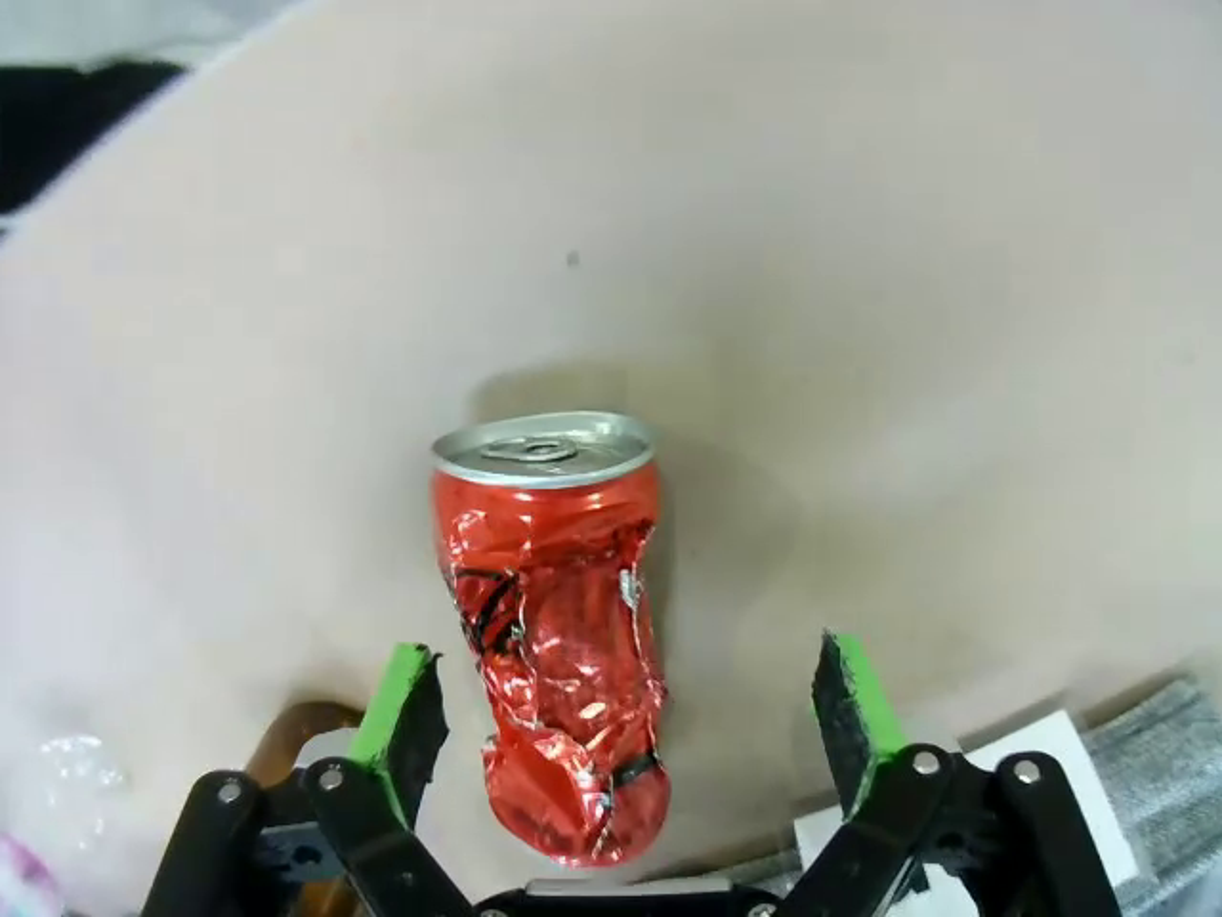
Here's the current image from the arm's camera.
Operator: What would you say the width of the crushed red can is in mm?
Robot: 46
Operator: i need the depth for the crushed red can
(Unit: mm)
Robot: 146
